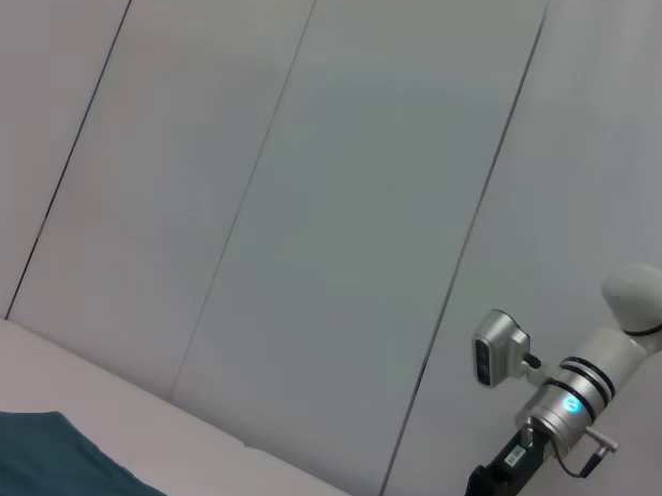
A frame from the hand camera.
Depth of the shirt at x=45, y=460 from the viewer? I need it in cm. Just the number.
60.5
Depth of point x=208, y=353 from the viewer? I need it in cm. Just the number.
105.1
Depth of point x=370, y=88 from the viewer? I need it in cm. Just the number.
104.7
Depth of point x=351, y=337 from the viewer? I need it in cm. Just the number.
96.6
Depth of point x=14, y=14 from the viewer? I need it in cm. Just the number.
109.1
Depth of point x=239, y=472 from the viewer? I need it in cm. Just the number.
80.5
